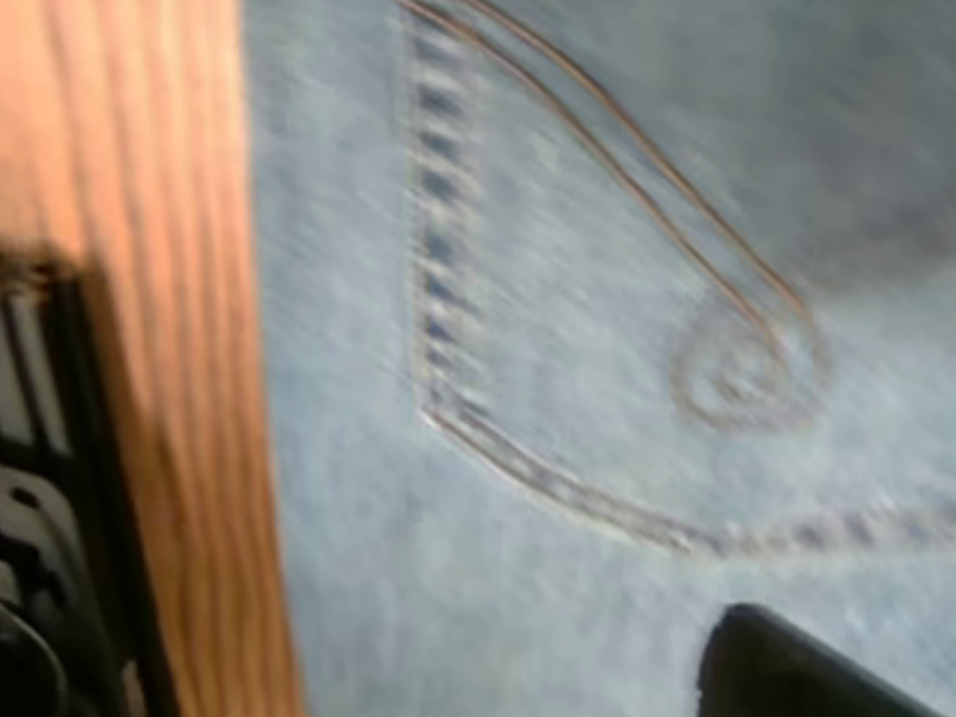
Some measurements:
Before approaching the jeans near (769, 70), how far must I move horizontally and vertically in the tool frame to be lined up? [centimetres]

Move 7.5 centimetres to the right and 3.4 centimetres up.

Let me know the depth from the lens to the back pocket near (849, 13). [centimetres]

Looks like 15.8 centimetres.

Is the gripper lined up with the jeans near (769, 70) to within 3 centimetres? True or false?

False.

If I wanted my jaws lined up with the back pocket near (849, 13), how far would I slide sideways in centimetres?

About 8.4 centimetres to the right, I think.

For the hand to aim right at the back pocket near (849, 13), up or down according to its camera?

The gripper should go up.

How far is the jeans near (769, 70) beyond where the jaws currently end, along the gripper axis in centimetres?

It's 9.7 centimetres.

